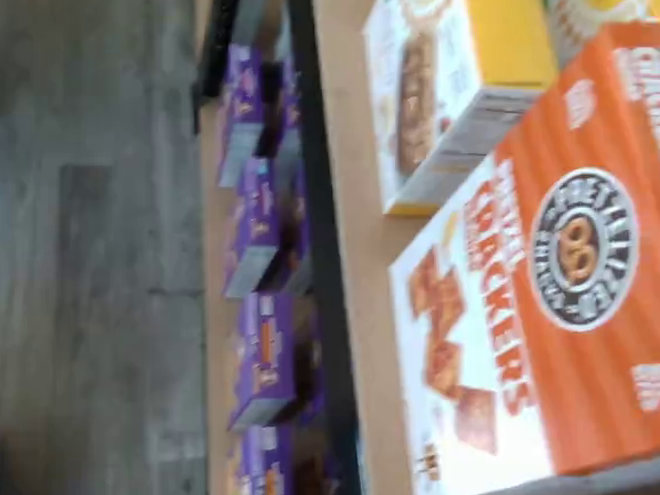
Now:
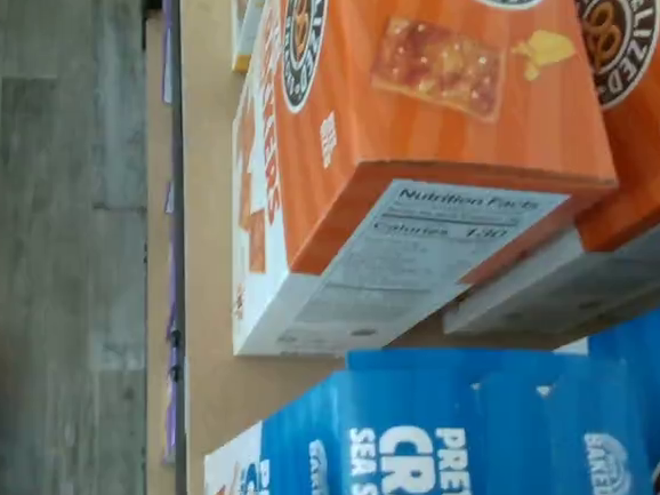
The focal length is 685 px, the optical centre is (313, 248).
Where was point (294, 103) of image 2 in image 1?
[564, 319]
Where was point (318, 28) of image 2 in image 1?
[619, 270]
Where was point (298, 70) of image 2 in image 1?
[574, 292]
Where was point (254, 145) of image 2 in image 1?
[462, 320]
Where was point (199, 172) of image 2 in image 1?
[363, 319]
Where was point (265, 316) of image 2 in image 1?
[489, 494]
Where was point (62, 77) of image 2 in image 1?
[117, 164]
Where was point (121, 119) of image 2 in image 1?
[174, 204]
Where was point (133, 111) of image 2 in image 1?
[185, 196]
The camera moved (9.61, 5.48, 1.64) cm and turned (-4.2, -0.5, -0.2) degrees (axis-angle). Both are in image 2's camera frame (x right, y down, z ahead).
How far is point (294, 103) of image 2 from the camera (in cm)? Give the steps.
In image 1: (564, 319)
Lens distortion: small
Corrected for the turn = (564, 319) rotated by (4.2, 0.5, 0.2) degrees = (569, 270)
Shift in x = 569 - 294 = 275 px
Pixels from centre = 569 - 313 = 256 px
Depth = (focal length · move right - pixels from centre · move ahead) / shift = (685 · 9.61 - 256 · 1.64) / 275 = (6582.85 - 419.84) / 275 = 6163.01 / 275 = 22.4 cm
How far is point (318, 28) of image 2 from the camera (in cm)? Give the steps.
In image 1: (619, 270)
Lens distortion: small
Corrected for the turn = (619, 270) rotated by (4.2, 0.5, 0.2) degrees = (626, 221)
Shift in x = 626 - 318 = 308 px
Pixels from centre = 626 - 313 = 313 px
Depth = (focal length · move right - pixels from centre · move ahead) / shift = (685 · 9.61 - 313 · 1.64) / 308 = (6582.85 - 513.32) / 308 = 6069.53 / 308 = 19.7 cm
